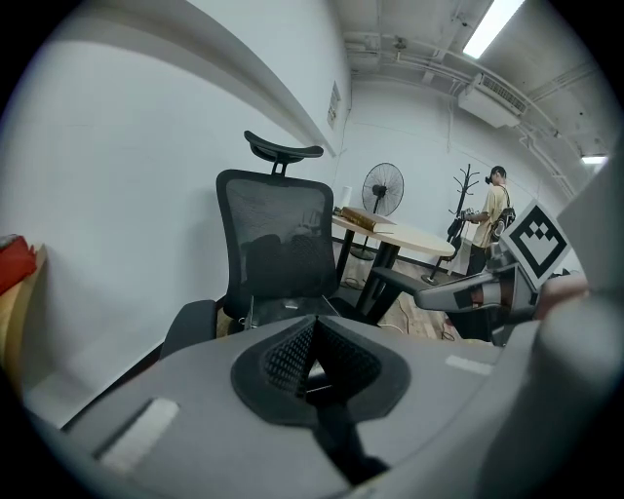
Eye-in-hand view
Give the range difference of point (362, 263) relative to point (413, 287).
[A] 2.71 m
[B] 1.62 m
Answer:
[B] 1.62 m
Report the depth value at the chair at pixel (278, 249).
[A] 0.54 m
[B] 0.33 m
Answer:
[A] 0.54 m
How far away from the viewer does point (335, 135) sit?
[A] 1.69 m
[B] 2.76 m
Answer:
[A] 1.69 m
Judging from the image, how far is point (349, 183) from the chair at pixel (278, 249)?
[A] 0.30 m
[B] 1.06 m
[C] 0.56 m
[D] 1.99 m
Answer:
[D] 1.99 m
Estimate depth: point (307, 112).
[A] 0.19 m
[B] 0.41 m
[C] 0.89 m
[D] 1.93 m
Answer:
[C] 0.89 m
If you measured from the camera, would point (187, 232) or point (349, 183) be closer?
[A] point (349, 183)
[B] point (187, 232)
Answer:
[B] point (187, 232)
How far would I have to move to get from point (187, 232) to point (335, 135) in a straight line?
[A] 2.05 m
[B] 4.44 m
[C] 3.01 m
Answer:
[A] 2.05 m
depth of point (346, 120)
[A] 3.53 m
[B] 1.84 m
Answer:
[B] 1.84 m
